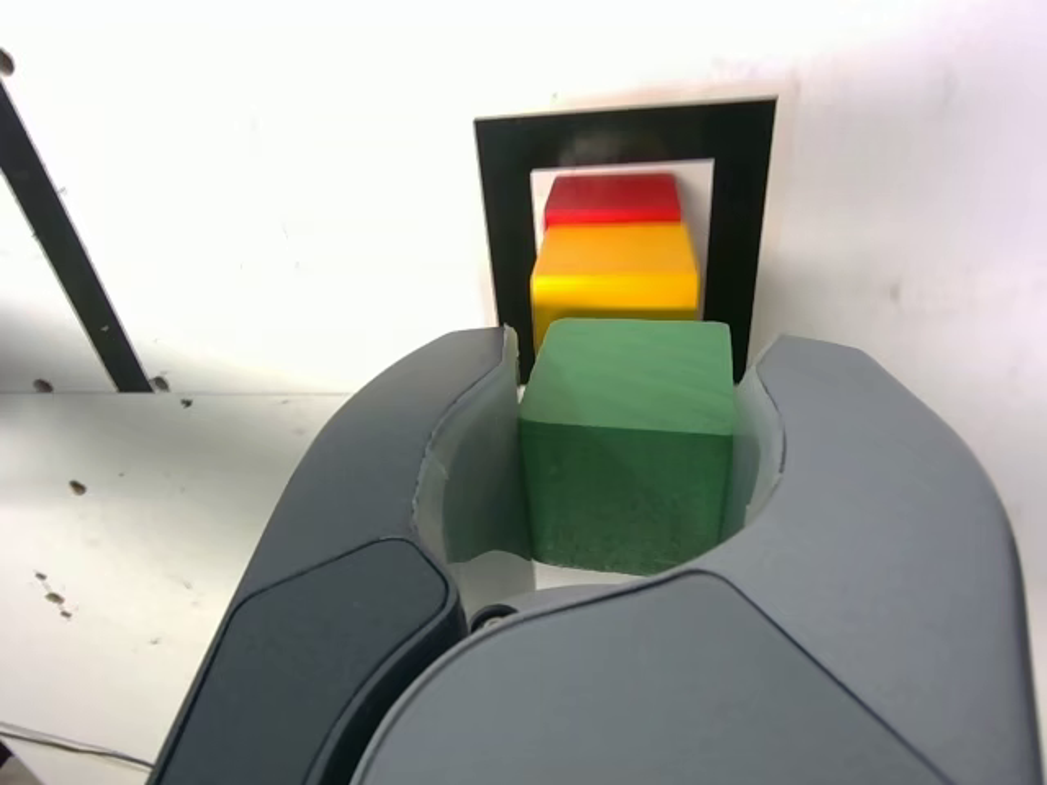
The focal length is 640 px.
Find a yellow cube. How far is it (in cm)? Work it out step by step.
Pixel: (614, 277)
Edge pixels: (530, 288), (697, 277)
Size in the image = √((697 - 530)² + (288 - 277)²) = 167 px
Physical size ≈ 4.1 cm
Distance from the camera = focal length · physical size / size in the image = 640 · 4.1 / 167 = 15.7 cm
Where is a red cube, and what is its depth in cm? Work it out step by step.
Pixel: (611, 197)
Edge pixels: (547, 204), (677, 195)
Size in the image = √((677 - 547)² + (204 - 195)²) = 130 px
Physical size ≈ 4.0 cm
Distance from the camera = focal length · physical size / size in the image = 640 · 4.0 / 130 = 19.7 cm
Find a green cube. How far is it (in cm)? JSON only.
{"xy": [627, 442], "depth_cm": 11.3}
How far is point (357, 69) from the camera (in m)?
0.210
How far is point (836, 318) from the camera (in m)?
0.235
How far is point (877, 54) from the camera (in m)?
0.189
